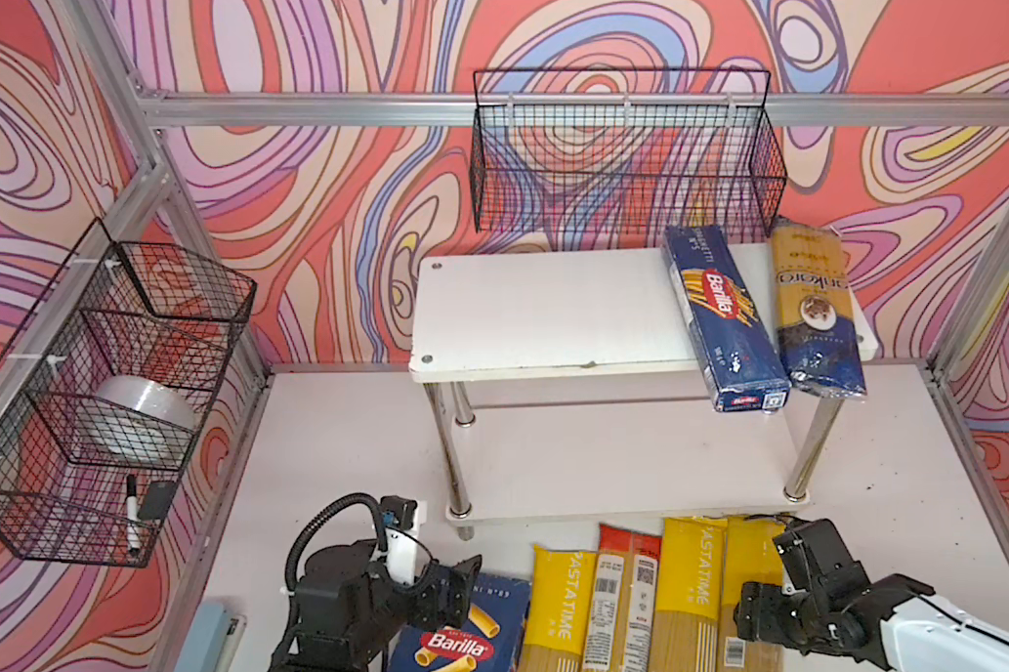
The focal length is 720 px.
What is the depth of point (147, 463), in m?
0.766
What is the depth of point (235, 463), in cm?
115.9
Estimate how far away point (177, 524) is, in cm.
102.3
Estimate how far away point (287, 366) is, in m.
1.262
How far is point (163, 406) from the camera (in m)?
0.741
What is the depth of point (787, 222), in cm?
87.5
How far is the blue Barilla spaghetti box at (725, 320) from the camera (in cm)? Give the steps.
True size ≈ 8.3 cm
Edge pixels: (688, 331), (762, 310)
Size in the image = √((762 − 688)² + (331 − 310)²) = 77 px
Distance = focal length × true size / size in the image = 720 × 8.3 / 77 = 77.6 cm
